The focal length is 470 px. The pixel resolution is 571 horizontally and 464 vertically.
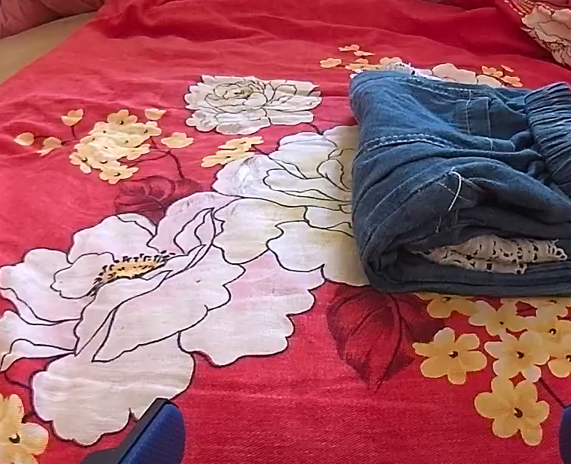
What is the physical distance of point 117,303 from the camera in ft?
0.614

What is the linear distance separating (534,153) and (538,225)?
0.043 meters

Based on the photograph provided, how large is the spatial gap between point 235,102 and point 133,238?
17.5cm

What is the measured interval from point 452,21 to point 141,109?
15.66 inches

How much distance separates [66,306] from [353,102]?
0.665 feet

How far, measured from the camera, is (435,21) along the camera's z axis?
1.708 feet

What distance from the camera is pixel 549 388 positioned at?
5.80 inches

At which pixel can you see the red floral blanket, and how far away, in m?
(234, 370), 0.158 m

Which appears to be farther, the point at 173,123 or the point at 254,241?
the point at 173,123

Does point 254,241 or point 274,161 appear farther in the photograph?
point 274,161

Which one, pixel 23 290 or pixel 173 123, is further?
pixel 173 123

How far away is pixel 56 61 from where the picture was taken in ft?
1.421

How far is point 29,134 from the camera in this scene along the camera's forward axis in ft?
1.055

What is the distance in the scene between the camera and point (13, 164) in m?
0.285

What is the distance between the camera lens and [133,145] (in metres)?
0.312

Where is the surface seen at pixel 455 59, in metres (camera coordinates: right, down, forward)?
(0.183, -0.198, 0.473)

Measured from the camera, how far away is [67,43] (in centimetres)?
48.7

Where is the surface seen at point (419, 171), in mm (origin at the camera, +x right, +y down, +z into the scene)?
(54, -26, 185)
